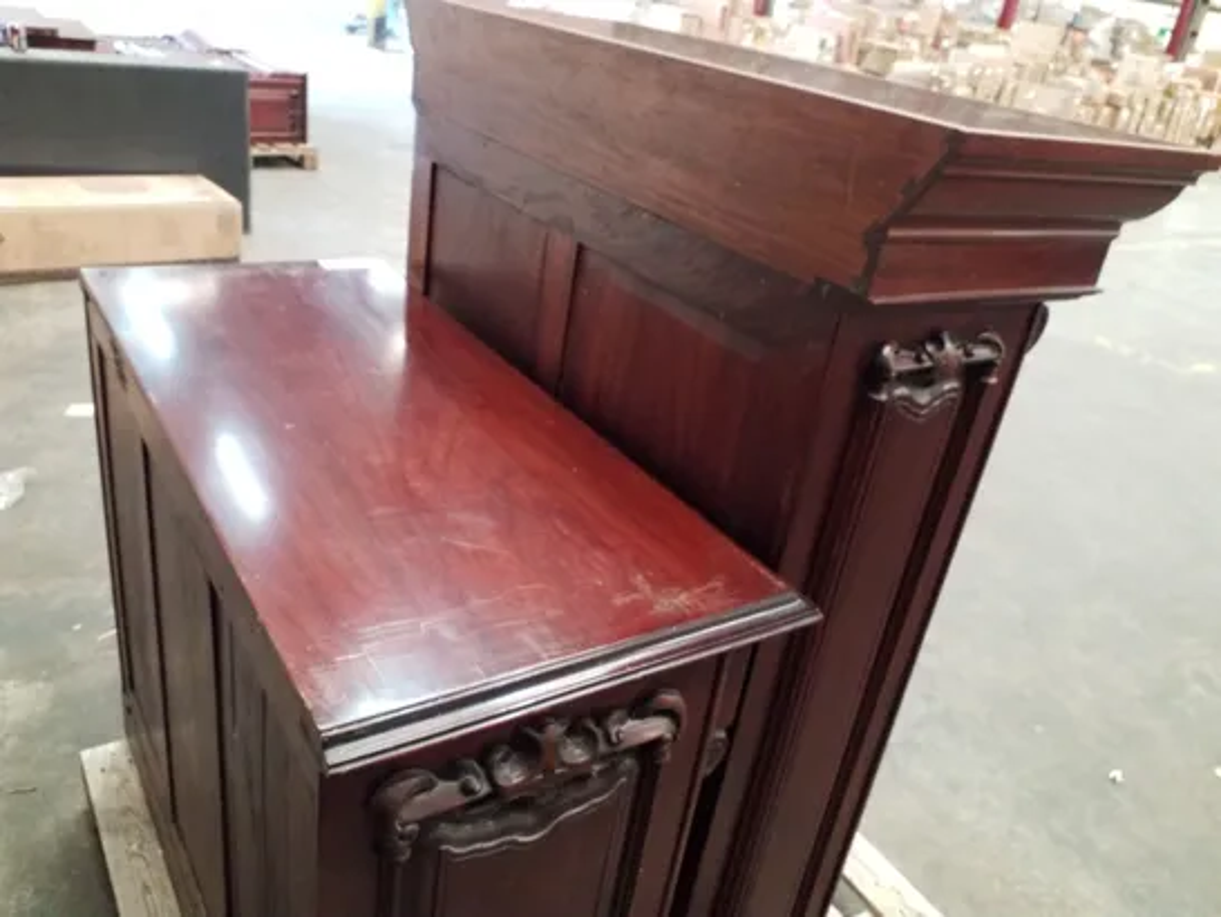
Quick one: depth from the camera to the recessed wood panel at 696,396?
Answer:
About 1.72 metres.
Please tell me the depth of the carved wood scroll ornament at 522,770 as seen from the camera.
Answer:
1.40 metres, roughly.
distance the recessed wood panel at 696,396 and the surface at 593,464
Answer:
0.14 metres
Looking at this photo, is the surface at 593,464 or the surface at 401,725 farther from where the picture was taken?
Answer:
Probably the surface at 593,464.
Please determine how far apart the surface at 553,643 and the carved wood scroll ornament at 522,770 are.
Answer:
Roughly 0.12 metres in a straight line.
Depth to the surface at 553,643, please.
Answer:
1.43 metres from the camera.
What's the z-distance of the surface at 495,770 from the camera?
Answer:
Looks like 1.38 metres.
